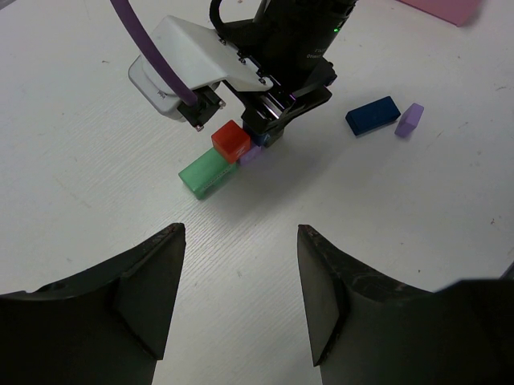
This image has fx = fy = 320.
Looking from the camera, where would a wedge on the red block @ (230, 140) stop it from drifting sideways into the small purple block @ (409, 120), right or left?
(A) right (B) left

(A) right

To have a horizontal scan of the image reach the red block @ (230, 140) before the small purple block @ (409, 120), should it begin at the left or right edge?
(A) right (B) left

(B) left

